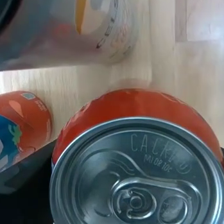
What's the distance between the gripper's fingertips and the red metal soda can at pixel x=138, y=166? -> The gap is 3.7 cm.
